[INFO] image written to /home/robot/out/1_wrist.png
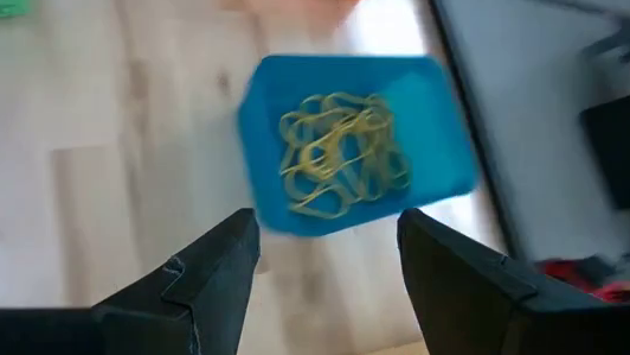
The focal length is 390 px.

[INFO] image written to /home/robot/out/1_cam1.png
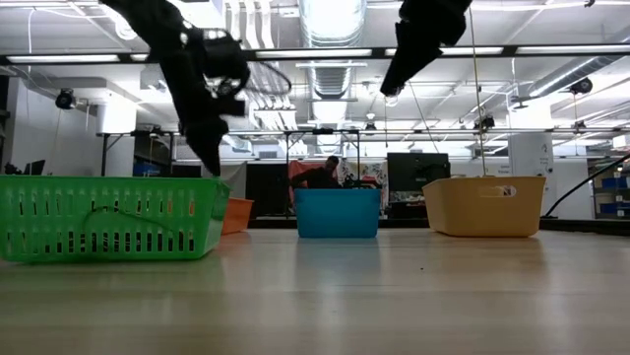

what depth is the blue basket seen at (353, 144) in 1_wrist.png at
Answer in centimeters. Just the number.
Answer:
35.9
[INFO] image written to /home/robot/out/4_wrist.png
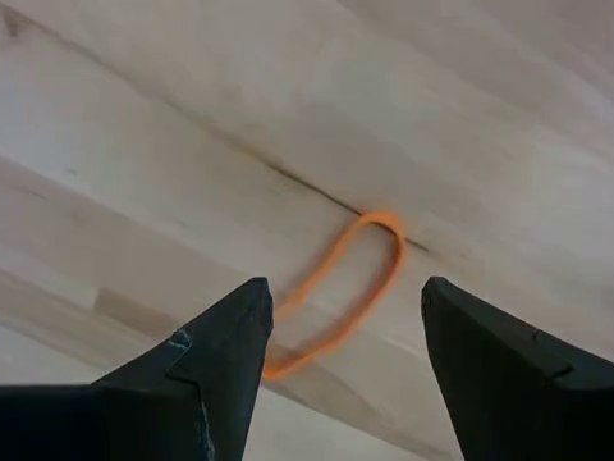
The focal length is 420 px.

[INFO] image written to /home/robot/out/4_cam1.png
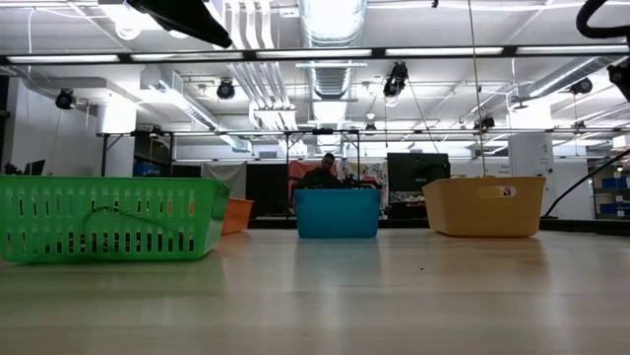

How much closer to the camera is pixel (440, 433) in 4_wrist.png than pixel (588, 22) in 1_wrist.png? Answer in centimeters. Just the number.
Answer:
258.1
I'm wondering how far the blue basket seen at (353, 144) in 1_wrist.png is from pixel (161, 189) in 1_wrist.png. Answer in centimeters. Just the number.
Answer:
17.4
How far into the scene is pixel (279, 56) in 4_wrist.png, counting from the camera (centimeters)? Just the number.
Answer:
12.3
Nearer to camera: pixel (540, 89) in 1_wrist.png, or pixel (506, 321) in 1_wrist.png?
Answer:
pixel (506, 321) in 1_wrist.png
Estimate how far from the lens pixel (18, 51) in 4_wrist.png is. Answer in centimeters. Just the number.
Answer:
13.0
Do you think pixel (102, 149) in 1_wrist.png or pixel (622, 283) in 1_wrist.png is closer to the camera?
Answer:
pixel (102, 149) in 1_wrist.png
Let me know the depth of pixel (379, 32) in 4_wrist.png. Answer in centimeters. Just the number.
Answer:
11.8
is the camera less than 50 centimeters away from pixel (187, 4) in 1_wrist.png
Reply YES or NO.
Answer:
YES
